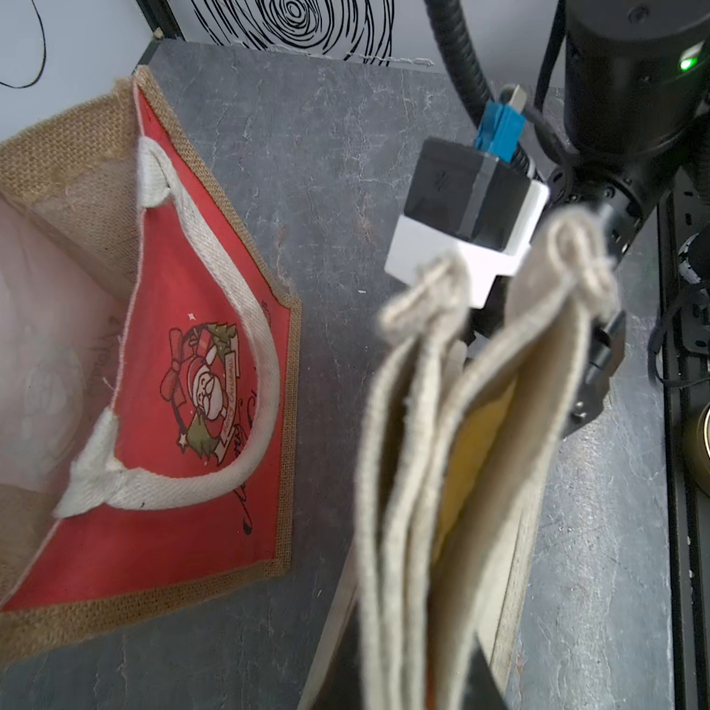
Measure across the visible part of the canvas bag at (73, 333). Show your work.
True span ≈ 23.1 cm
Edge pixels: (73, 108), (73, 641)
Span in the image = 641 − 108 = 533 px
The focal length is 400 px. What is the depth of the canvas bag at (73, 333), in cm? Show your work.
Depth = focal length × true span / span in the image = 400 × 23.1 / 533 = 17.3 cm
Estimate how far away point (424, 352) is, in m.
0.07
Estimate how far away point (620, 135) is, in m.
0.17
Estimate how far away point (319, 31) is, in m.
0.60
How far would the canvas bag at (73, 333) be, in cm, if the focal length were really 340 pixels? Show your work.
Depth = focal length × true span / span in the image = 340 × 23.1 / 533 = 14.7 cm
